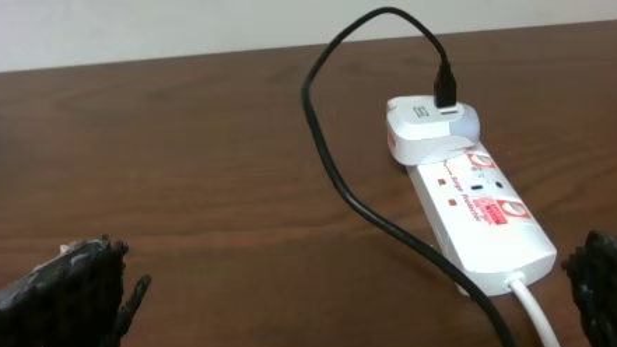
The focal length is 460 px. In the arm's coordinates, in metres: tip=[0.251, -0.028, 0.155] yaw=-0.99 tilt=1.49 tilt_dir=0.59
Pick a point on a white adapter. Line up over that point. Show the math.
White adapter: pixel (430, 129)
Spot straight below the gripper: below the picture
Error right in the picture ~ 0.061 m
Error up in the picture ~ 0.226 m
Picture right, in the arm's axes = (cos(yaw), sin(yaw)) = (cos(-0.99), sin(-0.99)) = (0.549, -0.836)
Picture up, in the arm's axes = (-sin(yaw), cos(yaw)) = (0.836, 0.549)
Move = error right * picture right + error up * picture up = 0.061 * (0.549, -0.836) + 0.226 * (0.836, 0.549) = (0.222, 0.073) m
Goal = tip + move = (0.251, -0.028) + (0.222, 0.073) = (0.473, 0.045) m
Length of the move = sqrt(0.222**2 + 0.073**2) = 0.234 m
Lined up already (within 0.02 m)? 0.234 >= 0.02, so no
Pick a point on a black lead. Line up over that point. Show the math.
Black lead: pixel (322, 146)
Spot straight below the gripper: below the picture
Error right in the picture ~ -0.026 m
Error up in the picture ~ 0.280 m
Picture right, in the arm's axes = (cos(yaw), sin(yaw)) = (cos(-0.99), sin(-0.99)) = (0.549, -0.836)
Picture up, in the arm's axes = (-sin(yaw), cos(yaw)) = (0.836, 0.549)
Move = error right * picture right + error up * picture up = -0.026 * (0.549, -0.836) + 0.280 * (0.836, 0.549) = (0.220, 0.175) m
Goal = tip + move = (0.251, -0.028) + (0.220, 0.175) = (0.471, 0.147) m
Length of the move = sqrt(0.220**2 + 0.175**2) = 0.281 m
Lined up already (within 0.02 m)? 0.281 >= 0.02, so no
